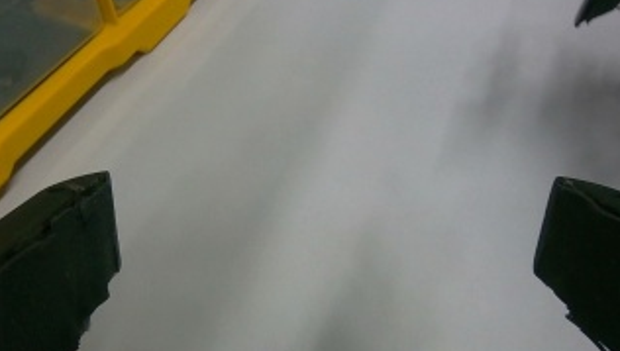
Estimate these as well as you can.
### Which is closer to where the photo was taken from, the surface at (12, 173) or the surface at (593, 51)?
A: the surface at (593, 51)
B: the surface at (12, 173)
B

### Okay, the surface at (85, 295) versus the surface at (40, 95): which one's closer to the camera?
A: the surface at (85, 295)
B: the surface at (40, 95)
A

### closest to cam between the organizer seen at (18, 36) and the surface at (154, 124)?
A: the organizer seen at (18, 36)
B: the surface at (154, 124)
A

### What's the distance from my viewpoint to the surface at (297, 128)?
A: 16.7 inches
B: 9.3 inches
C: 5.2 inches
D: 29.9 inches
B

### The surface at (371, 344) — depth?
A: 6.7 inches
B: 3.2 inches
A

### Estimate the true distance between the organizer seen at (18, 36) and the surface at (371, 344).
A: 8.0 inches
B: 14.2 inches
A

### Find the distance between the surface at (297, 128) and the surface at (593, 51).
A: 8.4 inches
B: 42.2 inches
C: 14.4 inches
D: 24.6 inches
A

